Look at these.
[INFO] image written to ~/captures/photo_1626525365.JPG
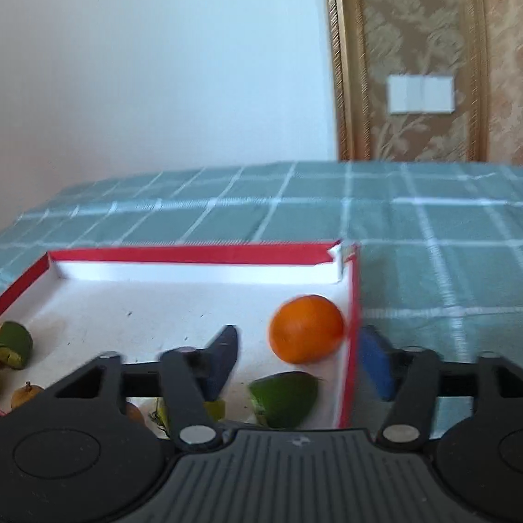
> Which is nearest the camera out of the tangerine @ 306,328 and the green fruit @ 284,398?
That would be the green fruit.
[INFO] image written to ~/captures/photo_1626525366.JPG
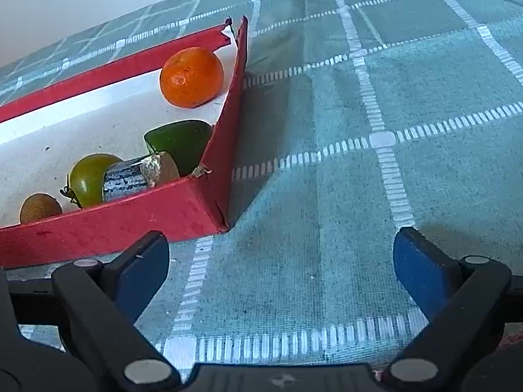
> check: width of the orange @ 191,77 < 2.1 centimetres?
Nope
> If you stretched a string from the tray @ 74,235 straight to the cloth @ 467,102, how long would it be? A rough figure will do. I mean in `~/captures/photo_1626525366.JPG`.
Looks like 21 centimetres.
